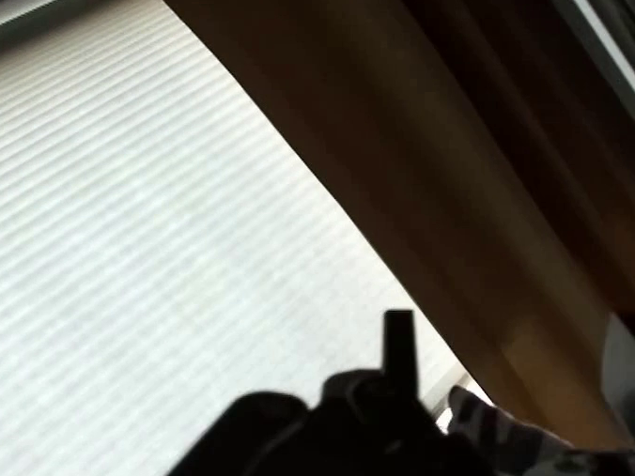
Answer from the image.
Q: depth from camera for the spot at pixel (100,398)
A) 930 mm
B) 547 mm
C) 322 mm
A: A
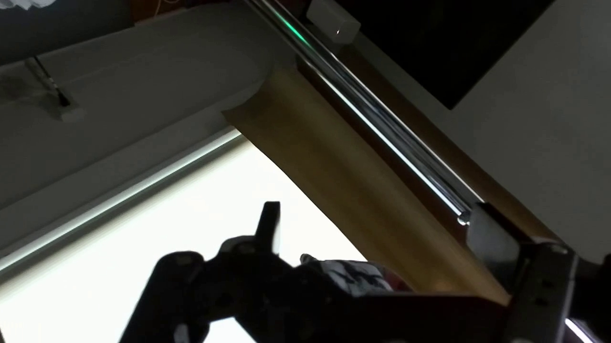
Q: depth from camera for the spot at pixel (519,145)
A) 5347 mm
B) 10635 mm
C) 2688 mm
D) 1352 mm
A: D
